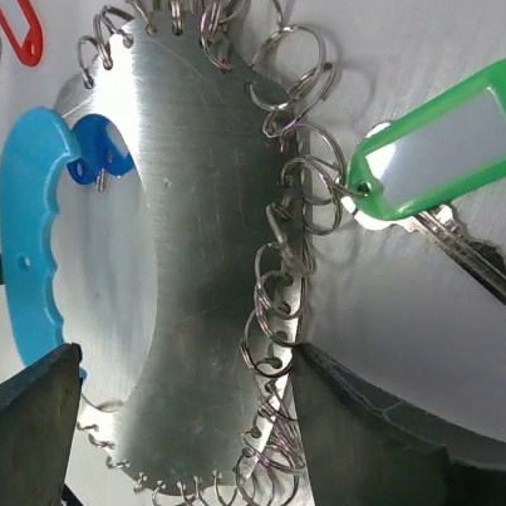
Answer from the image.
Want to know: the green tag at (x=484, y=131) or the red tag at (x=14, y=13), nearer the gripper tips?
The green tag
